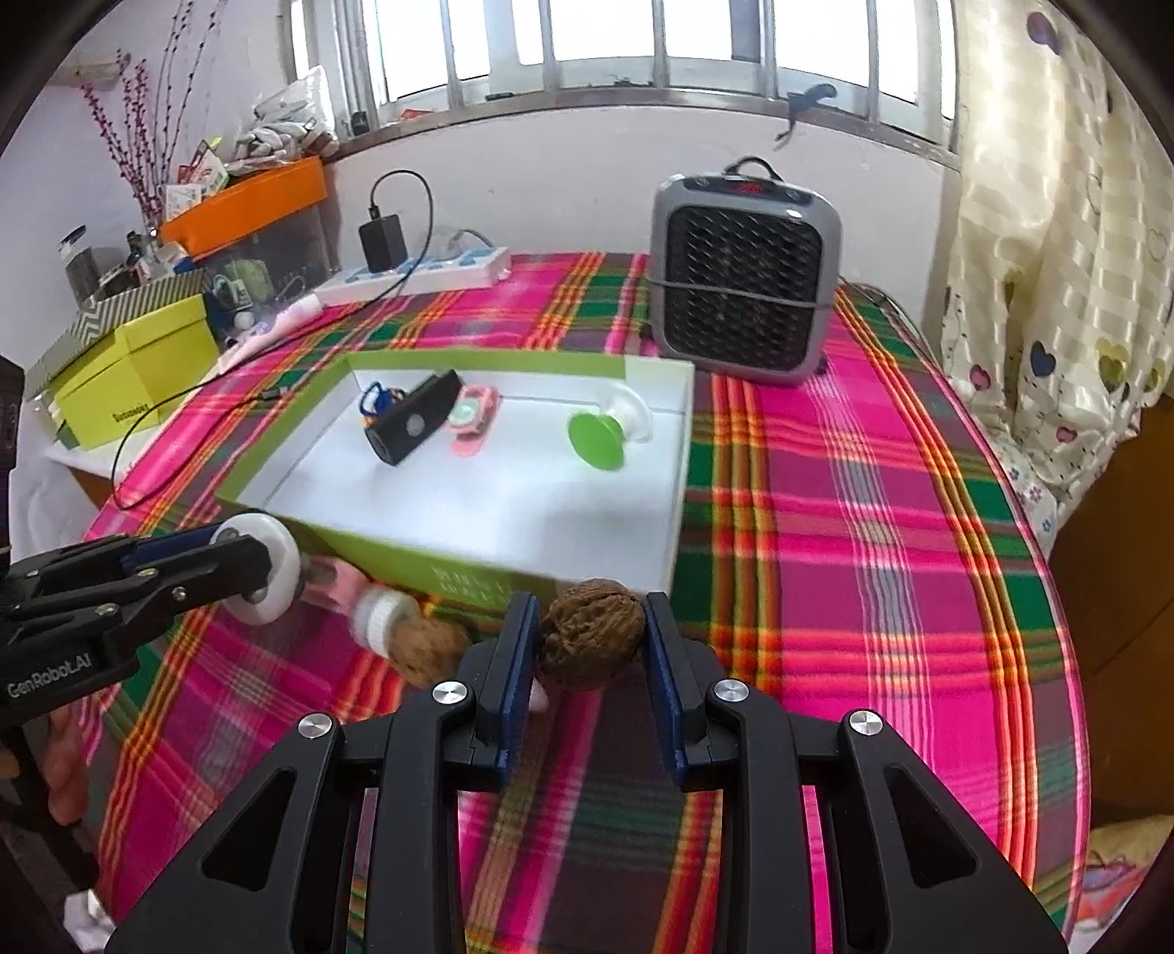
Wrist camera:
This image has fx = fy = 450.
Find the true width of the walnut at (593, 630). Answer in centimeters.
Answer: 2.3 cm
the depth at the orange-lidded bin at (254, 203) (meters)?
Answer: 0.374 m
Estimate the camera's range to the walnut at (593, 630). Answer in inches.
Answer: 3.9 in
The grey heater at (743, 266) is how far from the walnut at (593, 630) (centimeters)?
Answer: 22.2 cm
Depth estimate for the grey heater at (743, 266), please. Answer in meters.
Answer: 0.224 m
